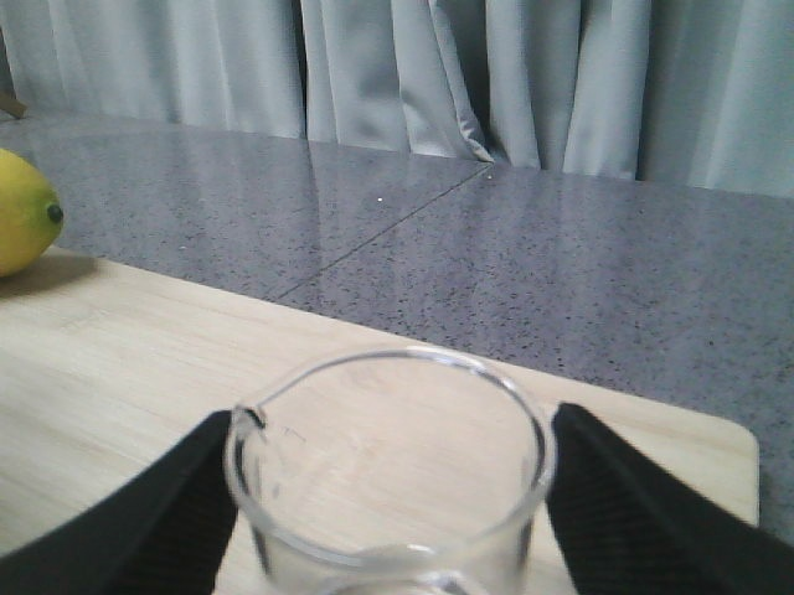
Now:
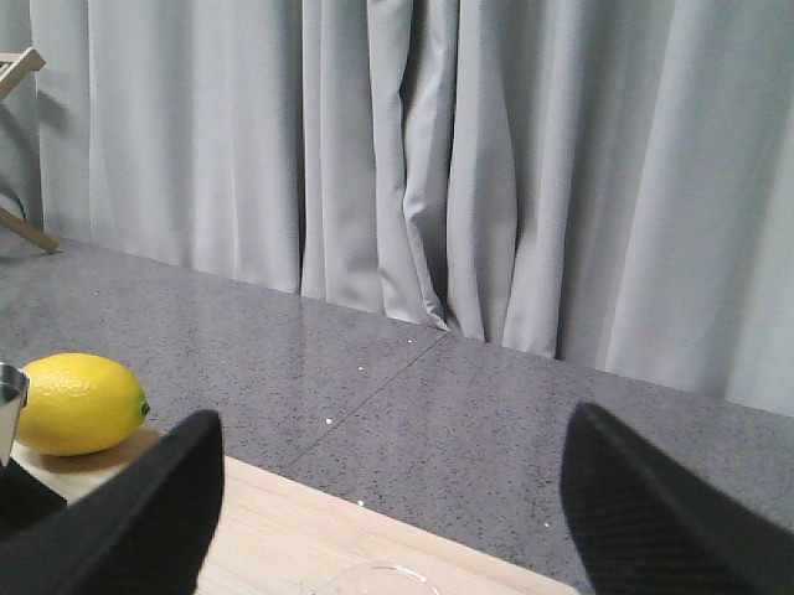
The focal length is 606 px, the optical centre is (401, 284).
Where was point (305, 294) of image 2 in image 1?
[313, 138]
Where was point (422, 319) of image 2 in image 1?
[458, 150]
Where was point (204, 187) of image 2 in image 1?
[181, 17]
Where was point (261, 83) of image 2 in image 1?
out of view
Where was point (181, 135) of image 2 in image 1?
out of view
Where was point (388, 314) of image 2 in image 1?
[416, 150]
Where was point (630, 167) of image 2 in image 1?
out of view
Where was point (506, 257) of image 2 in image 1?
[568, 51]
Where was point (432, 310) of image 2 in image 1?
[470, 135]
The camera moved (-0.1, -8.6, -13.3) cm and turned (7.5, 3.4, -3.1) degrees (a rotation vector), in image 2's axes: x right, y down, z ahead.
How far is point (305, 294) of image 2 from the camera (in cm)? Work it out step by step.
Match in image 1: (313, 138)
Lens distortion: small
Without the rotation = (313, 138) rotated by (-7.5, -3.4, 3.1) degrees = (284, 213)
Parallax in y = 213 - 294 = -81 px
Pixels from centre = 213 - 284 = -71 px
Depth = (focal length · move down - pixels from centre · move ahead) / parallax = (606 · (-8.6) - (-71) · (-13.3)) / (-81) = (-5211.6 - 944.3) / (-81) = -6155.9 / (-81) = 76.0 cm
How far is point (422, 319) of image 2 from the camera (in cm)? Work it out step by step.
Match in image 1: (458, 150)
Lens distortion: small
Without the rotation = (458, 150) rotated by (-7.5, -3.4, 3.1) degrees = (426, 234)
Parallax in y = 234 - 319 = -85 px
Pixels from centre = 234 - 284 = -50 px
Depth = (focal length · move down - pixels from centre · move ahead) / parallax = (606 · (-8.6) - (-50) · (-13.3)) / (-85) = (-5211.6 - 665) / (-85) = -5876.6 / (-85) = 69.1 cm
